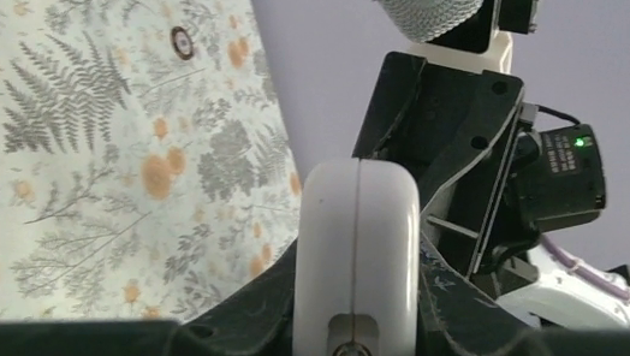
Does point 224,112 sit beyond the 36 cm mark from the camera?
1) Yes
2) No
1
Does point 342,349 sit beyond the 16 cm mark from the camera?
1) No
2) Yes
1
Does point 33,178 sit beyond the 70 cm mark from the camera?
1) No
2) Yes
1
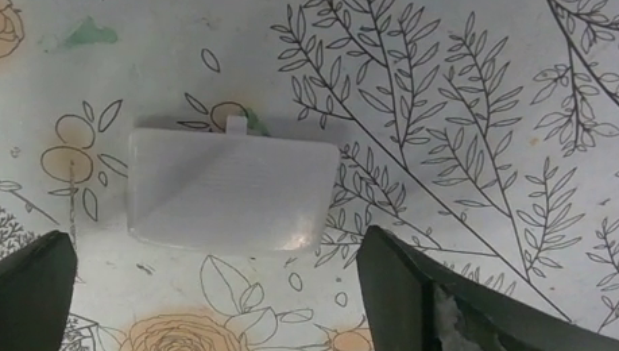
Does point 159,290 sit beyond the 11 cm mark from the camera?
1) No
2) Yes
2
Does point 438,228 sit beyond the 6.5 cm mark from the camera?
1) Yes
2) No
1
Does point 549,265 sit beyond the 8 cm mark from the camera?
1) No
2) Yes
2
